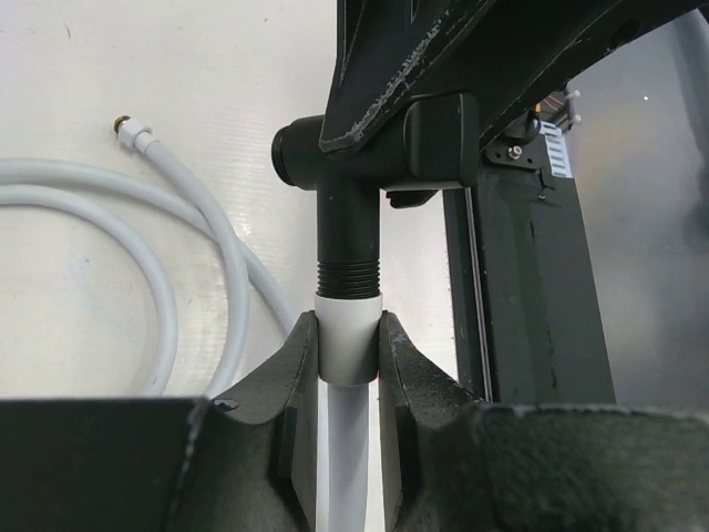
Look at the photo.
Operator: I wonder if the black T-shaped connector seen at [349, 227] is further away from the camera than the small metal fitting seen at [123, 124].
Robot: No
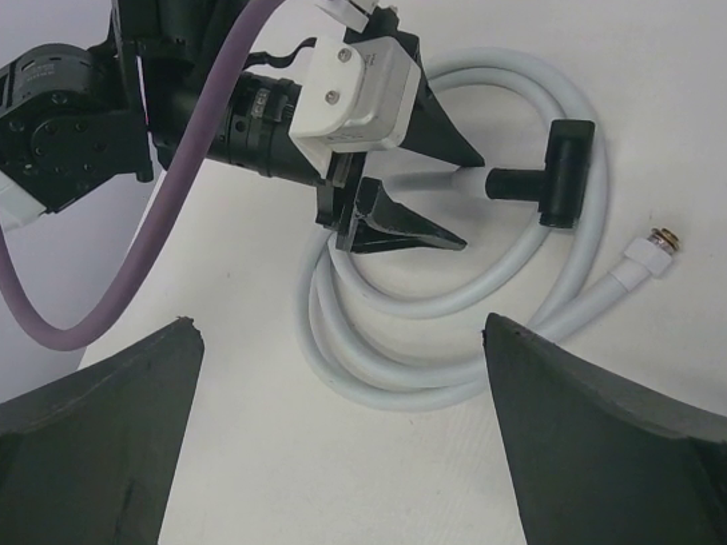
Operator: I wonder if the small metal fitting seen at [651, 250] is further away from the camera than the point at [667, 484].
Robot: Yes
